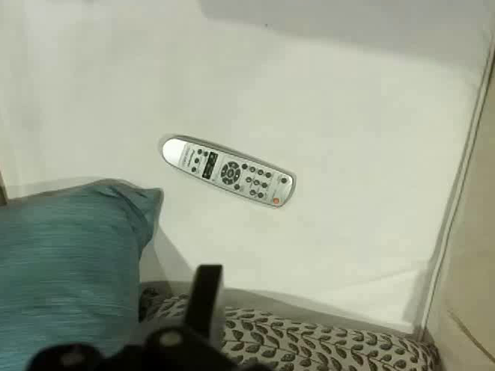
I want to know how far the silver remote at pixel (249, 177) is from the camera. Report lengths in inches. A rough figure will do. It's about 27 in away.
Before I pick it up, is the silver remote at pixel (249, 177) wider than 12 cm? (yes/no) no
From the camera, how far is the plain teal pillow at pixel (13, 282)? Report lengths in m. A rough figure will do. Approximately 0.60 m.
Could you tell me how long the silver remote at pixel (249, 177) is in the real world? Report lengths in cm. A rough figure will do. I'd put the silver remote at pixel (249, 177) at 17 cm.
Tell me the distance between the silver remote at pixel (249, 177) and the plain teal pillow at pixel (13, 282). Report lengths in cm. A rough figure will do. Roughly 30 cm.
